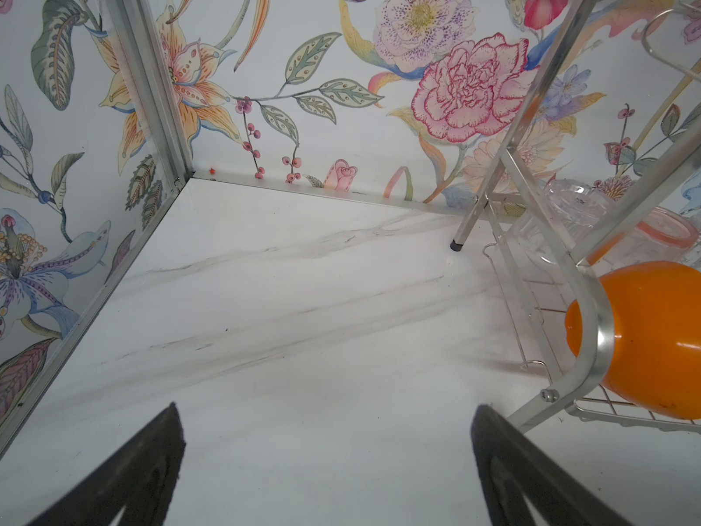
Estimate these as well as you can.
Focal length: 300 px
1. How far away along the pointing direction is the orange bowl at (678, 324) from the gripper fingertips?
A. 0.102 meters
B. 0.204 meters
A.
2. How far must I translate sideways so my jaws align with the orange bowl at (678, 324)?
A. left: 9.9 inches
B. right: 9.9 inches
B.
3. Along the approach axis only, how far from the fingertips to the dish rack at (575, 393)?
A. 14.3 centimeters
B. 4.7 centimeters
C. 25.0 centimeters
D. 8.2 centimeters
D.
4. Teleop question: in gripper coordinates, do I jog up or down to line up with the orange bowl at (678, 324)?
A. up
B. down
B.
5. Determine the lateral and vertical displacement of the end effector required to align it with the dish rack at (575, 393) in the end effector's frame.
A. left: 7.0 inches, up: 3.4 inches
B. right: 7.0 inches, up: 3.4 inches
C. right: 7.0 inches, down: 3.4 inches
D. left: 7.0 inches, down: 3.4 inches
C.
